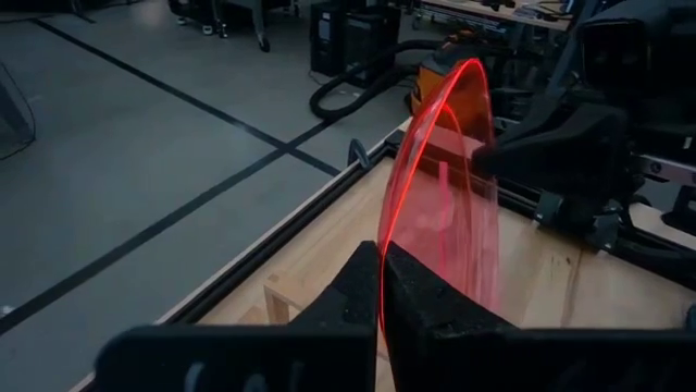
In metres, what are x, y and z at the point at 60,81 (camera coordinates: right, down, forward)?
(-2.373, -0.968, 2.848)

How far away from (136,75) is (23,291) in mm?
2225

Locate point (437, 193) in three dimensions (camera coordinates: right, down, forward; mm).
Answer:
(41, -3, 165)

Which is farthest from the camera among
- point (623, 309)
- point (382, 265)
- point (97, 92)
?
point (97, 92)

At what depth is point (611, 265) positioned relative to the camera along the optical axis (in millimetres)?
562

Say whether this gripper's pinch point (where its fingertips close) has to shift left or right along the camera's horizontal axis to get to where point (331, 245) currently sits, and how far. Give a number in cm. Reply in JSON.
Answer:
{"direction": "left", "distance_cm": 4.0}

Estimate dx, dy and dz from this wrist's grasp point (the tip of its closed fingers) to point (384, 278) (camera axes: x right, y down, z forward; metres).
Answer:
(-0.002, 0.001, -0.021)

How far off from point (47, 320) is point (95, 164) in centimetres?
105.3

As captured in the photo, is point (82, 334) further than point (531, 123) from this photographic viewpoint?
Yes

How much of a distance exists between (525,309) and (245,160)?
1999 mm

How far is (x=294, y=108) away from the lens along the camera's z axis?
2809 millimetres

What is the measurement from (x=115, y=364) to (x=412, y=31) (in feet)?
14.278

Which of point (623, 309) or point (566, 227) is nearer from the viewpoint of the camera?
point (623, 309)

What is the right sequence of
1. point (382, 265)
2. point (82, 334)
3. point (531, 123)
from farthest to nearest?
1. point (82, 334)
2. point (531, 123)
3. point (382, 265)

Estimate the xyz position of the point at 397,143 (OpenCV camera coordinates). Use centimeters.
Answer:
(10.1, -12.1, 75.5)

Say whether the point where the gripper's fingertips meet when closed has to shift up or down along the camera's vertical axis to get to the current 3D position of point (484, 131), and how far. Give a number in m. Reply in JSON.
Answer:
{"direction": "up", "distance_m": 0.058}

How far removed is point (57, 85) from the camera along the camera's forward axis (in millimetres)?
2797

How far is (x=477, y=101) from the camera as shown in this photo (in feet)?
0.586

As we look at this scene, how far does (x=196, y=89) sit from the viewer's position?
9.598ft

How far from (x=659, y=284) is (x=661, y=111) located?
0.474 metres

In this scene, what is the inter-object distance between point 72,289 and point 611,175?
185.1 cm

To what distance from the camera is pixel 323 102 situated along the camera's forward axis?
290.5 centimetres

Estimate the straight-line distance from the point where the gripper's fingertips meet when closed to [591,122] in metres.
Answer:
0.173

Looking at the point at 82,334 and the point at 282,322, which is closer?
the point at 282,322

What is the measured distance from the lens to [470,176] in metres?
0.197

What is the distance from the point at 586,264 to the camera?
56.0 centimetres

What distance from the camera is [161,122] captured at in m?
2.498
